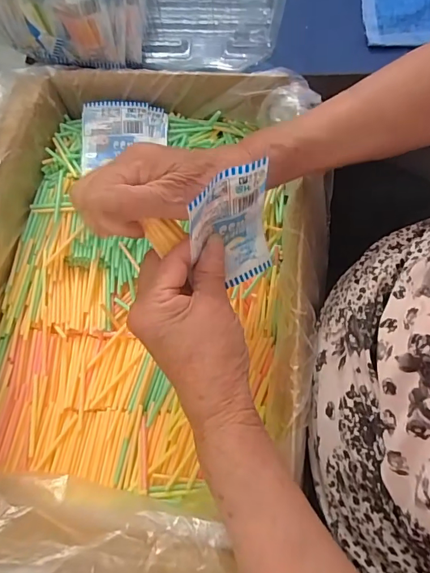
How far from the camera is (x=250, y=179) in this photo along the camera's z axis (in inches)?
10.28

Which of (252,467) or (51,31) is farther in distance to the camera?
(51,31)

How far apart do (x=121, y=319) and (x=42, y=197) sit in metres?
0.153

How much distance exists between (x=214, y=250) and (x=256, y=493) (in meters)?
0.146

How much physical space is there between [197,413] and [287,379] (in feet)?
0.262

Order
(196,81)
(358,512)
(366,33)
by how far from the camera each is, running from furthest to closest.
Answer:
(366,33)
(196,81)
(358,512)

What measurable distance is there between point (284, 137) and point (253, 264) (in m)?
0.097

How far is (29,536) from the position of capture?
0.282 m

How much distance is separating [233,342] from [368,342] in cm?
9.9

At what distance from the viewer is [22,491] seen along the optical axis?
31.7cm

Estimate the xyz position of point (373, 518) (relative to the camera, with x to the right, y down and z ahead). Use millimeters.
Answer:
(99, 141, 283)

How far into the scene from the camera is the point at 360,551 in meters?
0.298

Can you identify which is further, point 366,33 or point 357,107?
point 366,33

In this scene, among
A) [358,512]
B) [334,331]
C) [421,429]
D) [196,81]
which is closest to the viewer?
[421,429]

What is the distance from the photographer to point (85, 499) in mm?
308

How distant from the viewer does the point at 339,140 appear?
292mm

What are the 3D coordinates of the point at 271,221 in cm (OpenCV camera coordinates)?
(5.7, -6.7, 41.0)

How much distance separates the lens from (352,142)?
29.5 centimetres

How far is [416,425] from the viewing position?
24.3 centimetres

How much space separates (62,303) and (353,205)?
329 mm

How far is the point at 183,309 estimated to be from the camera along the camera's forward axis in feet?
0.887

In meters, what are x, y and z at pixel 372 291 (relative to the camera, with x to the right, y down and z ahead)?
(0.116, 0.001, 0.308)
